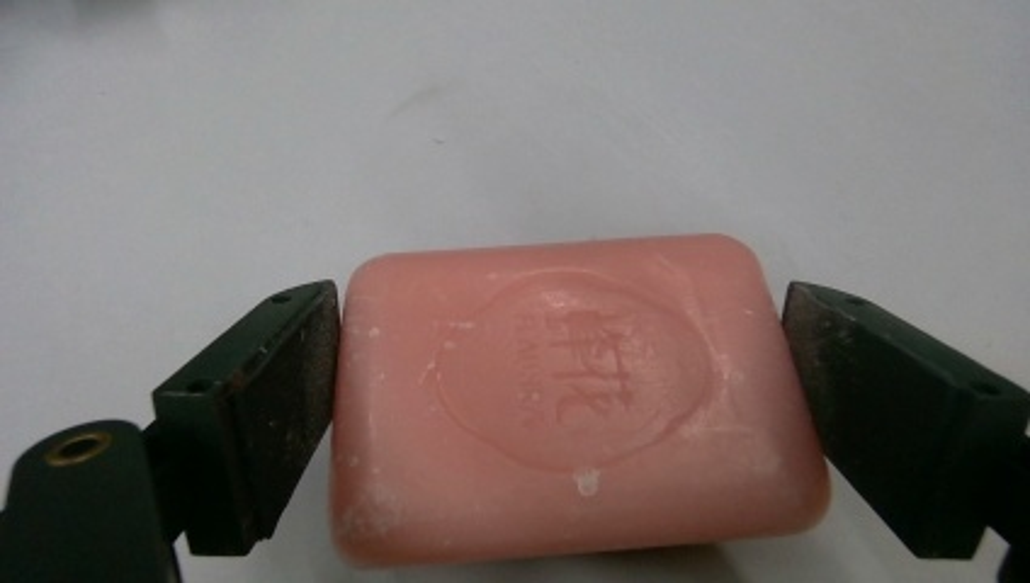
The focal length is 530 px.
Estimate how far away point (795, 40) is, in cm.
16.8
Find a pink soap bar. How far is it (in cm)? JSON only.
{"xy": [574, 414], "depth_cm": 7.2}
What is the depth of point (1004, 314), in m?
0.12
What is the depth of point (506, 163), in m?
0.14
